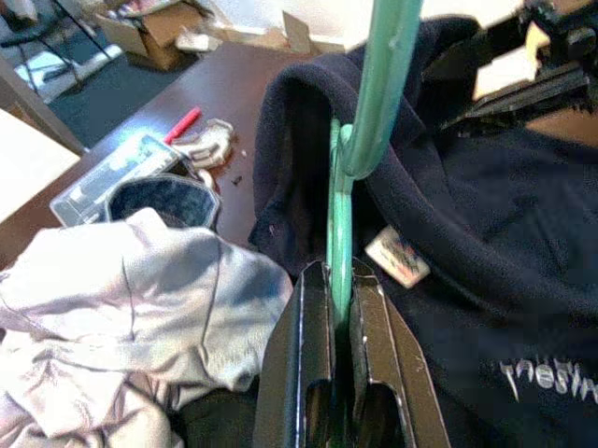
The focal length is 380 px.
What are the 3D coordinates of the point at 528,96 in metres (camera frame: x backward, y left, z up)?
(-0.216, -0.130, 0.072)

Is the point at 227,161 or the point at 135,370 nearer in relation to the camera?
the point at 135,370

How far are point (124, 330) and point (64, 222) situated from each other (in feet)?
1.072

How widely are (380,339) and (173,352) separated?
0.163m

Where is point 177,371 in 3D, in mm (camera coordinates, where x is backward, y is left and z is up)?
(-202, 67, -80)

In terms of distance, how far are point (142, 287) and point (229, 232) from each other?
0.197 metres

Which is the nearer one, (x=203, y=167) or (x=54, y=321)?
(x=54, y=321)

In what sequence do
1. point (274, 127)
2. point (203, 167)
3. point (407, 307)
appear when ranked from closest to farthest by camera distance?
point (274, 127), point (407, 307), point (203, 167)

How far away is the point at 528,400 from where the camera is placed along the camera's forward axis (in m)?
0.210

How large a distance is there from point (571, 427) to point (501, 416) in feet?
0.107

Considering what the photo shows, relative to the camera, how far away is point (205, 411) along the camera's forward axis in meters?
0.212

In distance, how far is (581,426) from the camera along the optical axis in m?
0.198

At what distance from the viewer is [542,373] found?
0.212 m

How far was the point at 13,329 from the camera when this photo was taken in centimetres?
21.7

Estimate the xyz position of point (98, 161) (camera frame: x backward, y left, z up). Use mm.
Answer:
(-534, 287, 85)

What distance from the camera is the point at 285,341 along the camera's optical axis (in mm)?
76

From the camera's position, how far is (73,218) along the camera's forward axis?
0.453 metres

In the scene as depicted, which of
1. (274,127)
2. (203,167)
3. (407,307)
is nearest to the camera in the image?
(274,127)

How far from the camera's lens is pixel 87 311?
0.677 feet

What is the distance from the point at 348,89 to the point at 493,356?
7.34 inches

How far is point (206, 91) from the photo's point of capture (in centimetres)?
55.8

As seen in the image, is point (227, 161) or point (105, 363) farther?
point (227, 161)

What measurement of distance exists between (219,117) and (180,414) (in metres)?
0.399
